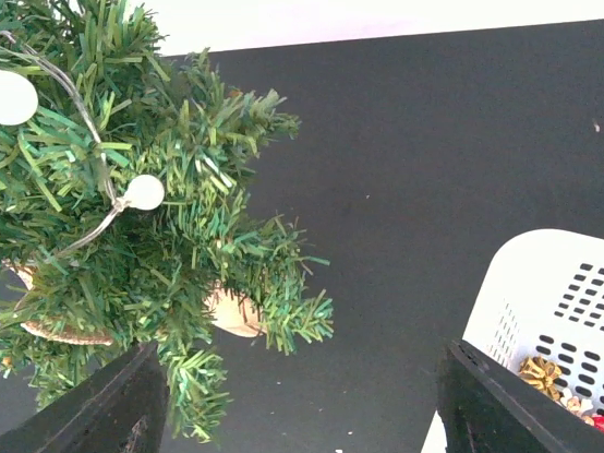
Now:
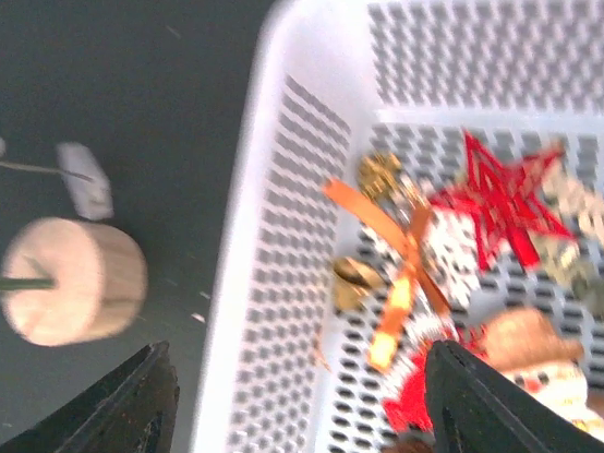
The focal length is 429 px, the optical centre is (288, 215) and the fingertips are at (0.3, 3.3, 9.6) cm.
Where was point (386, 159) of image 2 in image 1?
[548, 366]
